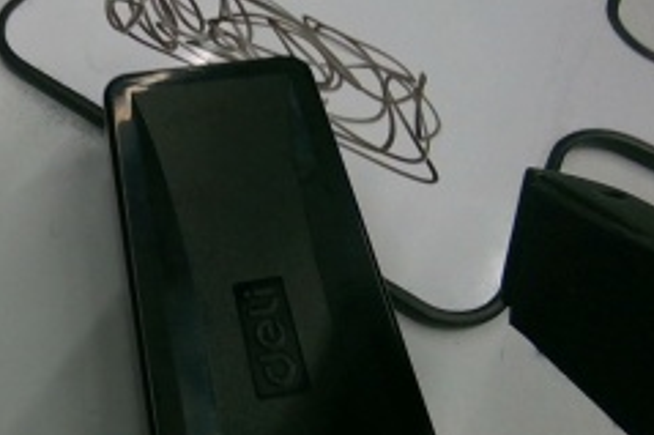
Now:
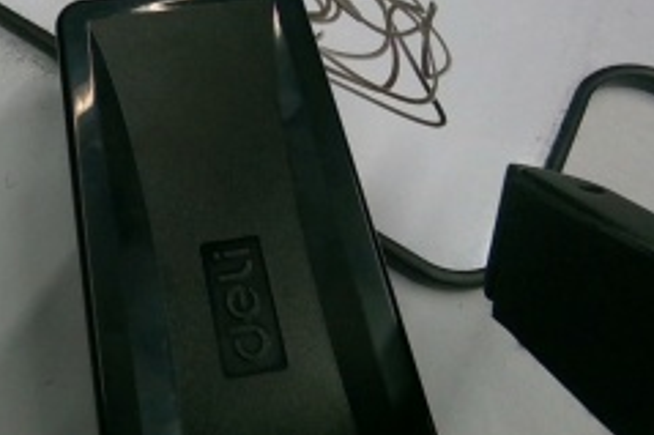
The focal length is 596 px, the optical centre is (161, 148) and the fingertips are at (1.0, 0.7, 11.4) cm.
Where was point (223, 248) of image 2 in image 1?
[252, 287]
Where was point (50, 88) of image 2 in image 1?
[89, 148]
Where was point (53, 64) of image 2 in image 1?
[92, 127]
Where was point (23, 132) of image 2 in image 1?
[64, 187]
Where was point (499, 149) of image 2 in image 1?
[486, 203]
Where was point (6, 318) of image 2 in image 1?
[56, 353]
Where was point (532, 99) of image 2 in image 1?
[513, 159]
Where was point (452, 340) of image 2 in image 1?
[451, 374]
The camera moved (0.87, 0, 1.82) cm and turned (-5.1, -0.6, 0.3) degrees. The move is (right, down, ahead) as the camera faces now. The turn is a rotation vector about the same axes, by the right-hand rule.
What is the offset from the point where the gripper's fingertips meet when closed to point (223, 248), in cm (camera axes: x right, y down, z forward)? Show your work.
Match in image 1: (252, 287)
Lens distortion: small
Corrected for the turn = (252, 287) rotated by (5.1, 0.6, -0.3) degrees = (257, 232)
Disparity in x = 257 - 223 = 34 px
Pixels from centre = 257 - 161 = 96 px
Depth = (focal length · move right - pixels from centre · move ahead) / disparity = (596 · 0.87 - 96 · 1.82) / 34 = (518.52 - 174.72) / 34 = 343.8 / 34 = 10.1 cm
Right of the camera = (x - centre x) · depth / focal length = (223 - 161) · 10.1 / 596 = 1.1 cm
Down from the camera = (y - centre y) · depth / focal length = (248 - 148) · 10.1 / 596 = 1.7 cm
From the fingertips = (right, down, depth) - fingertips = (1.1, 1.7, 10.1) - (1.0, 0.7, 11.4) = (0.1, 1.0, -1.3) cm
Would closing now pinch that exact spot? yes
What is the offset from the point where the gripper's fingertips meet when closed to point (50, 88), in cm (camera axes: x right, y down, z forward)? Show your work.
Match in image 1: (89, 148)
Lens distortion: small
Corrected for the turn = (89, 148) rotated by (5.1, 0.6, -0.3) degrees = (95, 95)
Disparity in x = 95 - 50 = 45 px
Pixels from centre = 95 - 161 = -66 px
Depth = (focal length · move right - pixels from centre · move ahead) / disparity = (596 · 0.87 - (-66) · 1.82) / 45 = (518.52 - (-120.12)) / 45 = 638.64 / 45 = 14.2 cm
Right of the camera = (x - centre x) · depth / focal length = (50 - 161) · 14.2 / 596 = -2.6 cm
Down from the camera = (y - centre y) · depth / focal length = (88 - 148) · 14.2 / 596 = -1.4 cm
From the fingertips = (right, down, depth) - fingertips = (-2.6, -1.4, 14.2) - (1.0, 0.7, 11.4) = (-3.6, -2.1, 2.8) cm
Would closing now pinch that exact spot? no
